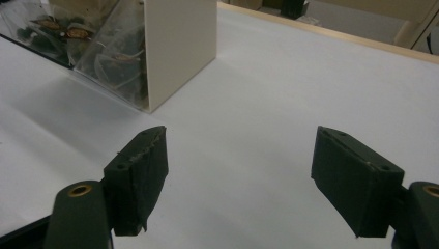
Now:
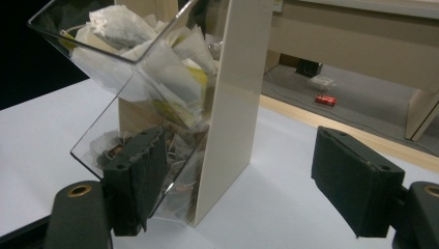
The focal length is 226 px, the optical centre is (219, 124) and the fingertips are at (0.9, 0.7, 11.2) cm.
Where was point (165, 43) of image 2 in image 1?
out of view
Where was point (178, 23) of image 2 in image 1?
out of view
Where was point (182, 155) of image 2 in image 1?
[117, 27]
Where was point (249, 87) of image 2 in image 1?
out of view
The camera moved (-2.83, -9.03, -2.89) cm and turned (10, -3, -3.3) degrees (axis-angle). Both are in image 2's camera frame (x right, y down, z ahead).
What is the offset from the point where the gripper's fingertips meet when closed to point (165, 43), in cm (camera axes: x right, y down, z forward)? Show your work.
Match in image 1: out of view, so can't triangulate
Estimated depth ≈ 12.1 cm
Right of the camera = (x − centre x) × depth / focal length = (165 − 219) × 12.1 / 226 = -2.9 cm
Down from the camera = (y − centre y) × depth / focal length = (43 − 124) × 12.1 / 226 = -4.3 cm
From the fingertips = (right, down, depth) − fingertips = (-2.9, -4.3, 12.1) − (0.9, 0.7, 11.2) = (-3.8, -5.0, 0.9) cm
If I closed now, would that point be between the fingertips? no
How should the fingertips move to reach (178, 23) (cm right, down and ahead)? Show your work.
Match in image 1: out of view, so can't triangulate
Estimated depth ≈ 12.4 cm
Right of the camera = (x − centre x) × depth / focal length = (178 − 219) × 12.4 / 226 = -2.2 cm
Down from the camera = (y − centre y) × depth / focal length = (23 − 124) × 12.4 / 226 = -5.5 cm
From the fingertips = (right, down, depth) − fingertips = (-2.2, -5.5, 12.4) − (0.9, 0.7, 11.2) = (-3.1, -6.2, 1.2) cm
If I closed now, would that point be between the fingertips? no
